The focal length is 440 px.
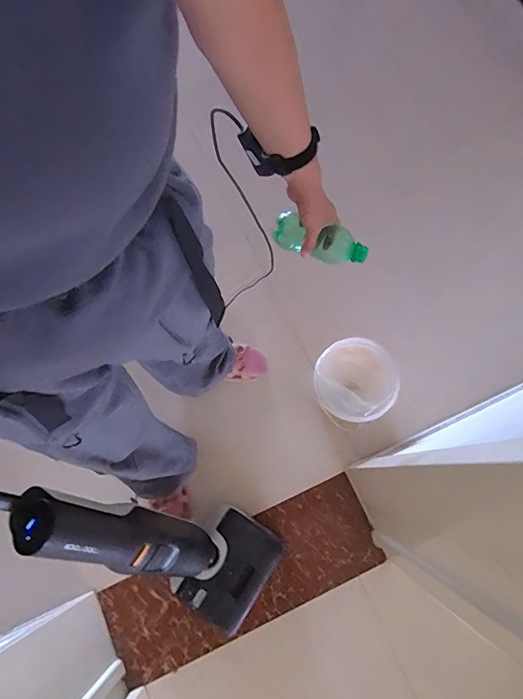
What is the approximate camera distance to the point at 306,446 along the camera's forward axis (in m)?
1.290

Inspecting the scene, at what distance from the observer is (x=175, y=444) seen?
1025mm

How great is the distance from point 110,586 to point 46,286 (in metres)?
1.171

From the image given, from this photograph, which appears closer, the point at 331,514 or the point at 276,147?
the point at 276,147

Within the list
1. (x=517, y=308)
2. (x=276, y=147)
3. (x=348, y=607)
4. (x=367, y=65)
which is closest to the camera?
(x=276, y=147)

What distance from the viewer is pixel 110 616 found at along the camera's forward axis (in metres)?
1.173

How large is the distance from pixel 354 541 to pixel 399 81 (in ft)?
5.762

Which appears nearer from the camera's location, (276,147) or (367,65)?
(276,147)

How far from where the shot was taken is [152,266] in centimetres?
41.4

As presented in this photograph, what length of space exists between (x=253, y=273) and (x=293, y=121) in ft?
3.137

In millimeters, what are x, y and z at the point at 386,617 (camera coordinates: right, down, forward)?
(332, 715, 1161)

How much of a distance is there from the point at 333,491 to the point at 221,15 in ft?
3.728

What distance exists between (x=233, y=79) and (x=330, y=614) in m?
1.287

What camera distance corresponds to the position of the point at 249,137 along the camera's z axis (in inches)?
22.43

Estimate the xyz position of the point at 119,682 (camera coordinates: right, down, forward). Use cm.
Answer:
(-35.9, 84.0, 109.9)

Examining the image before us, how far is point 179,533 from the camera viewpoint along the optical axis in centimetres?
96.6

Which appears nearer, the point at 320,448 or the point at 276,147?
the point at 276,147

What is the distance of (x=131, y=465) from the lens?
34.38 inches

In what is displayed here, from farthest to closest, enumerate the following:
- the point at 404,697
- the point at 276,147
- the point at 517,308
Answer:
1. the point at 517,308
2. the point at 404,697
3. the point at 276,147

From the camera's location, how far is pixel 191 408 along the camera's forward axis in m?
1.301

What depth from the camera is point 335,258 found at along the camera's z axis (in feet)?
2.349

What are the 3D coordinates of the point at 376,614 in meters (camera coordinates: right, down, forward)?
(0.310, 0.712, 1.169)

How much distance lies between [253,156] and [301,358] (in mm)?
835
